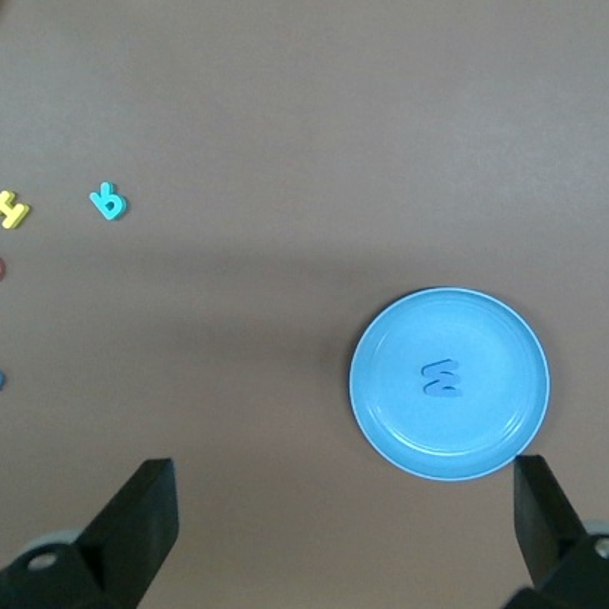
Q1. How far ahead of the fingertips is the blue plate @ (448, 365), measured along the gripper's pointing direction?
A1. Estimated 16.2 inches.

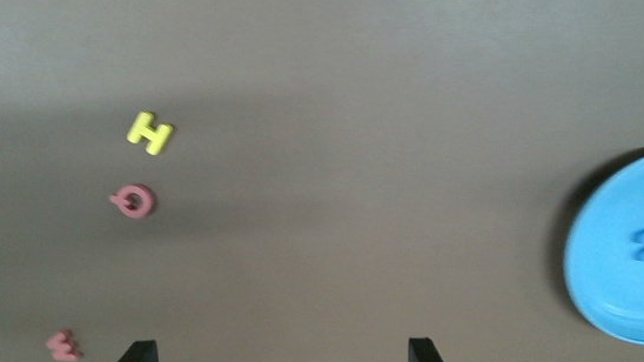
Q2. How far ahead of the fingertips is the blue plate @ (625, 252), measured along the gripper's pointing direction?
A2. Estimated 10.4 inches.

